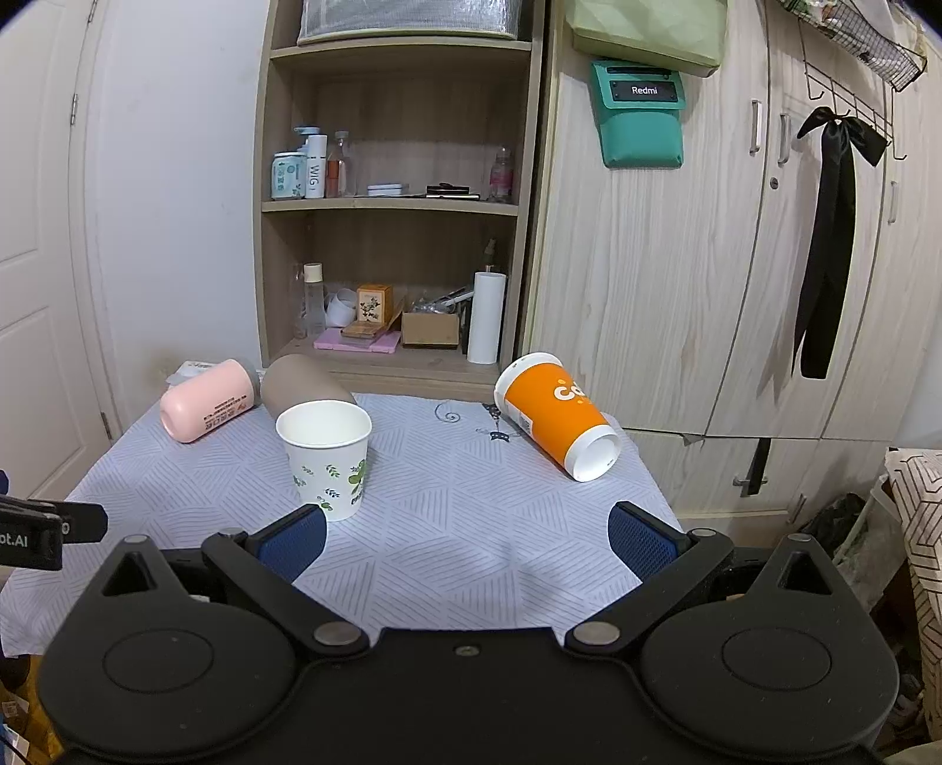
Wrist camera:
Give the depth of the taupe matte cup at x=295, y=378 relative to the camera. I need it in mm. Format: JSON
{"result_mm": 399}
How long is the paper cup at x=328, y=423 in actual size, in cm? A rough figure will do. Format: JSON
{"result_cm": 10}
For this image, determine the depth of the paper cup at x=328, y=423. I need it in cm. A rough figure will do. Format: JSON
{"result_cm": 35}
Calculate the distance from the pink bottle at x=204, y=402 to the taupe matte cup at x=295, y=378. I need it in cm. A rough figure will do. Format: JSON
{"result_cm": 11}
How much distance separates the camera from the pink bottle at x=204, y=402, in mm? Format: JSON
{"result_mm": 396}
